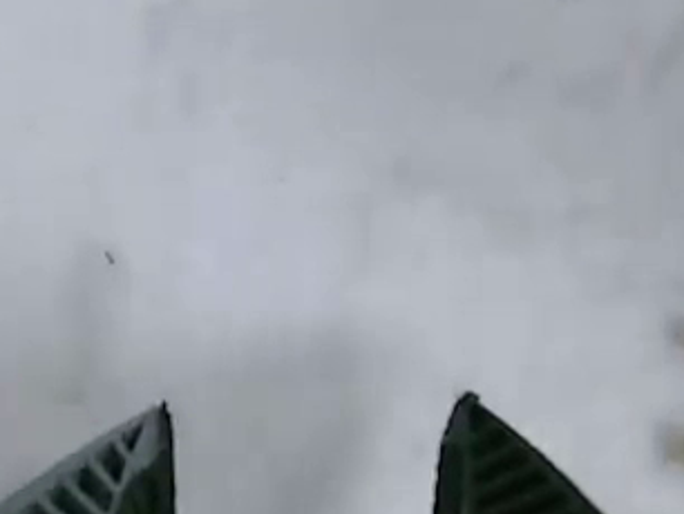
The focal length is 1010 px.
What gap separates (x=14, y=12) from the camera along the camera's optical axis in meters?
0.14

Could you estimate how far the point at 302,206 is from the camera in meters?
0.14

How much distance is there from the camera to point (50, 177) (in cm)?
13.8

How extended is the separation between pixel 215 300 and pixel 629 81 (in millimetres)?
65

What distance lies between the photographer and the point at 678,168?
14.7cm

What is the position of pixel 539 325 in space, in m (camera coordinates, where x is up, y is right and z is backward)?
(-0.009, 0.027, -0.143)

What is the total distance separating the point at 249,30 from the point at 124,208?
3.1 centimetres

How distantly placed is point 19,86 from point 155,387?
0.05 m

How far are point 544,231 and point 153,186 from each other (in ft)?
0.18

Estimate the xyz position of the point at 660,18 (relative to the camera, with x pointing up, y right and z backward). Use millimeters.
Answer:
(33, 44, -149)

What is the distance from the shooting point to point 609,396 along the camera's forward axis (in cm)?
14.3

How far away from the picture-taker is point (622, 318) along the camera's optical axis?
0.14 meters

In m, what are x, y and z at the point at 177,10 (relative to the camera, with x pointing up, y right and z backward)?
(0.035, -0.023, -0.142)

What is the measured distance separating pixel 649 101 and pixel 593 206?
0.02 metres

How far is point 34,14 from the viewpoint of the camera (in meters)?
0.14

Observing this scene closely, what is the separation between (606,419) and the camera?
14.3 centimetres

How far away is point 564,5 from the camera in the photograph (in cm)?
14.8

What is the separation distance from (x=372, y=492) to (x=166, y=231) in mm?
45
